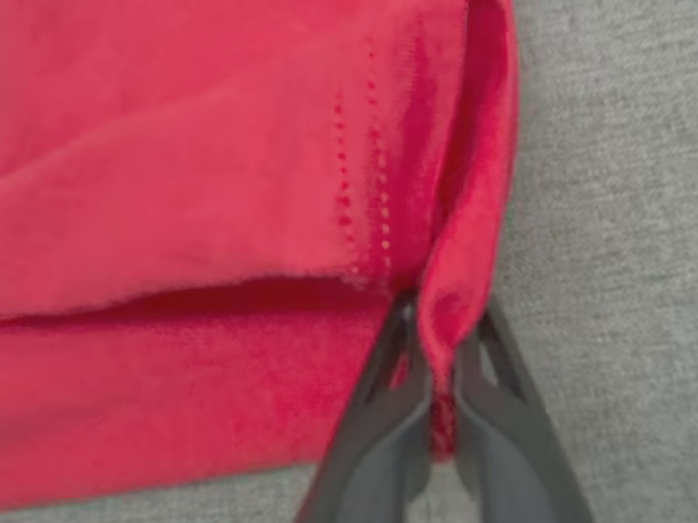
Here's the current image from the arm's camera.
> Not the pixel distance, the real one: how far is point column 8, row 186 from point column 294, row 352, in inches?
about 2.8 inches
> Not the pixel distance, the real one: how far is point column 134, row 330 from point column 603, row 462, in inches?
about 3.7 inches
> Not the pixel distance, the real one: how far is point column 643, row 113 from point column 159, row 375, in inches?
about 4.2 inches
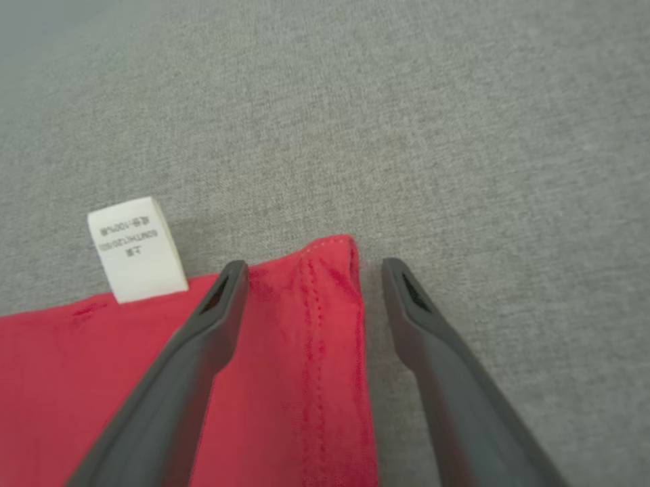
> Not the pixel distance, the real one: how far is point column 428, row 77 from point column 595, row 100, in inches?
about 2.2 inches
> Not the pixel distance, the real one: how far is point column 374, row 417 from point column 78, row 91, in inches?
about 8.7 inches
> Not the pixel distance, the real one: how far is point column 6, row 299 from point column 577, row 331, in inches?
about 8.4 inches
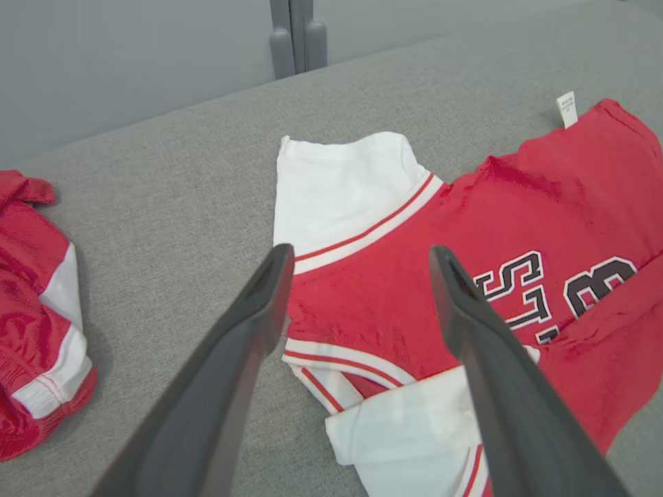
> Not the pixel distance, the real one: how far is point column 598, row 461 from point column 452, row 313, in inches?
about 1.5 inches
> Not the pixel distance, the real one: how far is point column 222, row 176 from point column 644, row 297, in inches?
about 14.5 inches
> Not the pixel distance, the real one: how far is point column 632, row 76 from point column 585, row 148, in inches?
about 7.3 inches
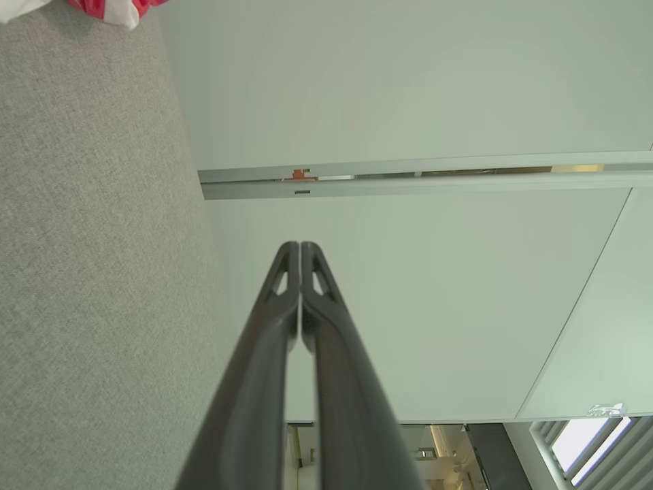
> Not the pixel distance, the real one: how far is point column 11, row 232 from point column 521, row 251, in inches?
about 36.8 inches
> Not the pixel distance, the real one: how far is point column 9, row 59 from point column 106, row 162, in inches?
about 3.2 inches
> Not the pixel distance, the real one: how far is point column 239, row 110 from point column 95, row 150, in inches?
about 19.8 inches
